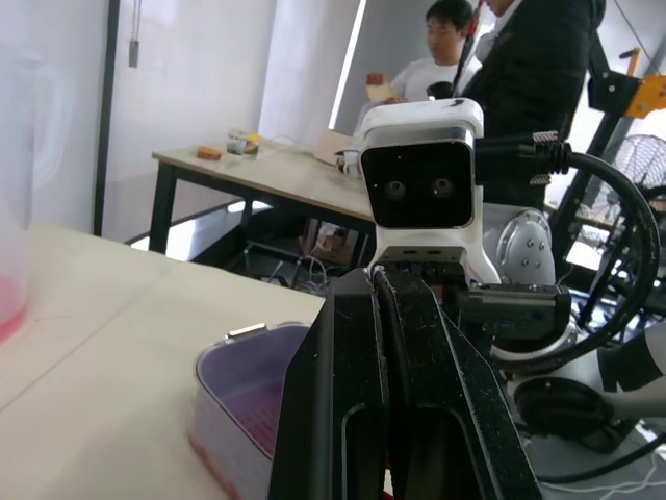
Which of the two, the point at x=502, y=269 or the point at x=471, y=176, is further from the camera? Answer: point at x=502, y=269
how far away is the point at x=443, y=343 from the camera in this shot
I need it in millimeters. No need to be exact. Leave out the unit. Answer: 65
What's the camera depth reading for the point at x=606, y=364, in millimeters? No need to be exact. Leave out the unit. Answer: 292
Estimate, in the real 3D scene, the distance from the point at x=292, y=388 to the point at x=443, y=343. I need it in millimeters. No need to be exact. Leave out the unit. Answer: 25
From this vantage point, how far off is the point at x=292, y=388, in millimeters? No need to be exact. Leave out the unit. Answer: 63
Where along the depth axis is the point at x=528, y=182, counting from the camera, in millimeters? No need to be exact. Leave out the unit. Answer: 152
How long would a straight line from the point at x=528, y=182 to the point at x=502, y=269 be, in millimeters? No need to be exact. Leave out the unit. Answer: 111
